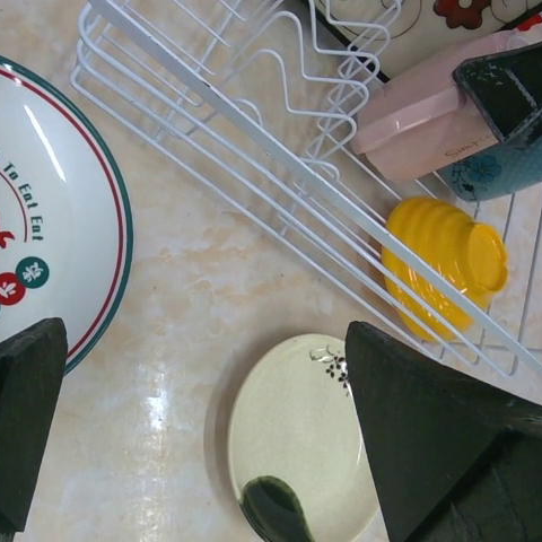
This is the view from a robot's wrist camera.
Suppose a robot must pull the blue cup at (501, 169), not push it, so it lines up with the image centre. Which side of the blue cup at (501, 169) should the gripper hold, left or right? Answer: left
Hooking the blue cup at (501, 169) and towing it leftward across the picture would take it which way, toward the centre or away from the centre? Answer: toward the centre
